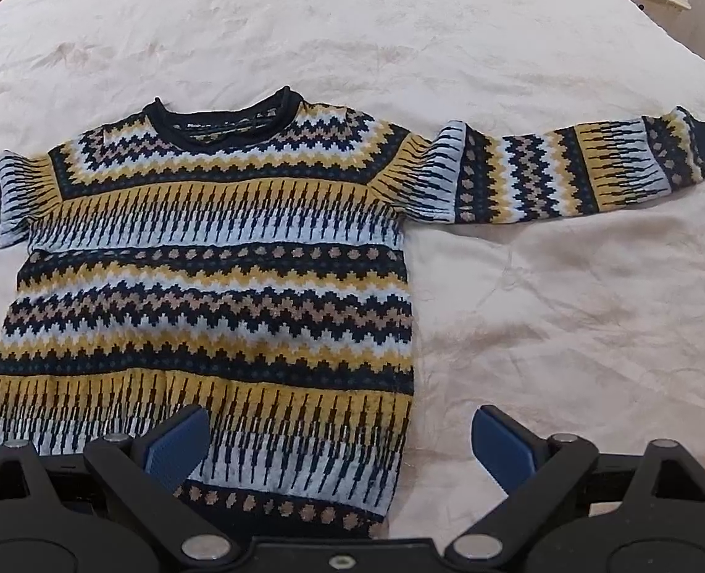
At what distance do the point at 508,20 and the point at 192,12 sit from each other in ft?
1.798

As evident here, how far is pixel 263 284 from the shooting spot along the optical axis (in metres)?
0.377

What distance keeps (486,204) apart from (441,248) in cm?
7.1

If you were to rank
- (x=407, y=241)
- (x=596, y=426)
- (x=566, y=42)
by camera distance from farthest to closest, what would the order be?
(x=566, y=42) > (x=407, y=241) > (x=596, y=426)

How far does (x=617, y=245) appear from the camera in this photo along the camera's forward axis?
0.392m

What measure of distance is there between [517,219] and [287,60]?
1.223 feet

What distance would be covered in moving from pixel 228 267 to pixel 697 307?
42.3cm

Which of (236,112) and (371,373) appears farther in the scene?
(236,112)

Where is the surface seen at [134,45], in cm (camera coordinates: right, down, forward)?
(-34.1, -38.6, 60.1)

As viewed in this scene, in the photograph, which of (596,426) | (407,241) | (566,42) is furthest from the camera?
(566,42)

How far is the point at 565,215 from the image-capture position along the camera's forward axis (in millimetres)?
415

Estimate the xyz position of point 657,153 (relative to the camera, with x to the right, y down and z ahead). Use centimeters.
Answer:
(32.2, -14.3, 39.7)

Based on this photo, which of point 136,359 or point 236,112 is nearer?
point 136,359

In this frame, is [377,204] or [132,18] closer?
[377,204]

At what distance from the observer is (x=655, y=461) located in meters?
0.072

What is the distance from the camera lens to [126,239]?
0.408 metres

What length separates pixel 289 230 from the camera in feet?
1.370

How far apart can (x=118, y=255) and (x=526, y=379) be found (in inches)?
14.80

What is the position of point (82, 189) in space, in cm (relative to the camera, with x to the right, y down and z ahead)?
(-29.6, -10.9, 43.9)

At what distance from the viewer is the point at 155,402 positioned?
0.328 metres

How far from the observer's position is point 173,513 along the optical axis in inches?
2.45

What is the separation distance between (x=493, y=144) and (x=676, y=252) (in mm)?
230

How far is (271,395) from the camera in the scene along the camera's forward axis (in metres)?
0.335
